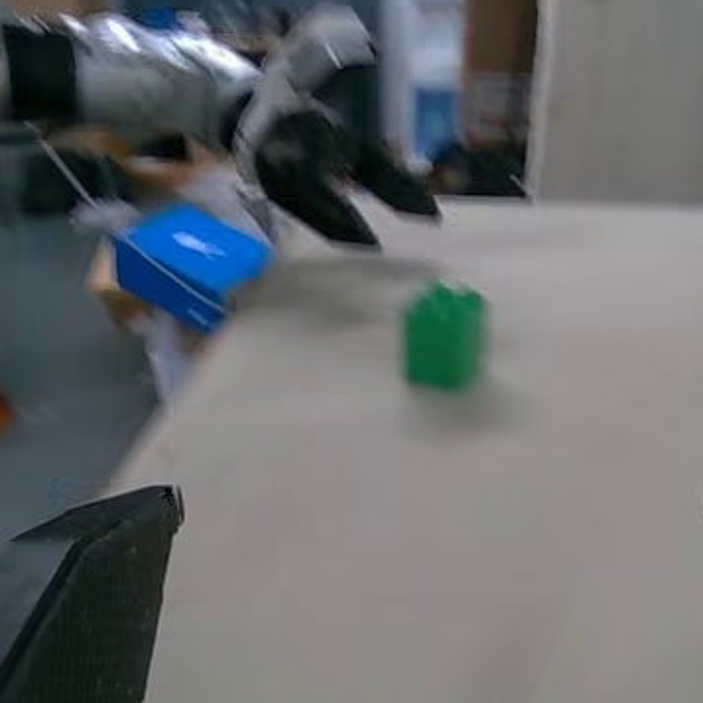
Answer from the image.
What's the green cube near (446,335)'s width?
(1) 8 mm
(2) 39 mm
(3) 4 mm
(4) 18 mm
2
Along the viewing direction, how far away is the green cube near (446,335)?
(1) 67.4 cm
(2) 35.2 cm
2
